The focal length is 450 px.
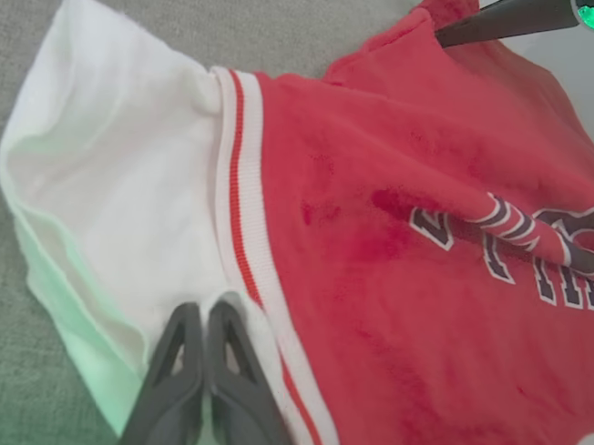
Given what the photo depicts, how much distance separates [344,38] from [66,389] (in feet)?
0.684

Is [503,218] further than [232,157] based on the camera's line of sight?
Yes

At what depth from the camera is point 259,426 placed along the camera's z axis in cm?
6.6

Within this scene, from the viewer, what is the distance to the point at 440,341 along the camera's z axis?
15.9 centimetres

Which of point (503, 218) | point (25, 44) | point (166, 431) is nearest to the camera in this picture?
point (166, 431)

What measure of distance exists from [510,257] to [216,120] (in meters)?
0.142

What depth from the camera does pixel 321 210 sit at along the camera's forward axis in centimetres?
14.9

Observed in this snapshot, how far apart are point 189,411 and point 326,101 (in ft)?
0.379

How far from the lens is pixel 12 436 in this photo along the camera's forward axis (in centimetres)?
8.1

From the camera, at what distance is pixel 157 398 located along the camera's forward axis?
6.8 centimetres

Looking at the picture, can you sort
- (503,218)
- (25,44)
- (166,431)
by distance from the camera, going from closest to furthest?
1. (166,431)
2. (25,44)
3. (503,218)

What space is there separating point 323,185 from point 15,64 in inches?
3.93

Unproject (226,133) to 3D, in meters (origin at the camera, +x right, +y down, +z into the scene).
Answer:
(-0.021, -0.026, 0.131)

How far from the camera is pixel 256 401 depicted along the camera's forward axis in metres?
0.070

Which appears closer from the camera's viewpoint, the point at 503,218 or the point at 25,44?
the point at 25,44

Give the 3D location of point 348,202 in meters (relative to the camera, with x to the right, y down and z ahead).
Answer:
(0.016, -0.006, 0.155)

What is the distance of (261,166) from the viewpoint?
135mm

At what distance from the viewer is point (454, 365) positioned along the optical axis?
156 millimetres

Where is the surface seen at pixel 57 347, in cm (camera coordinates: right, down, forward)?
(-5.6, 2.9, 9.4)

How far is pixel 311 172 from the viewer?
14.8 centimetres

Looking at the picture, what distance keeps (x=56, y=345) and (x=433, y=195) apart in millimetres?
130

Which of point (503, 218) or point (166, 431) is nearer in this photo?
point (166, 431)

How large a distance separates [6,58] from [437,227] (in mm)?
158
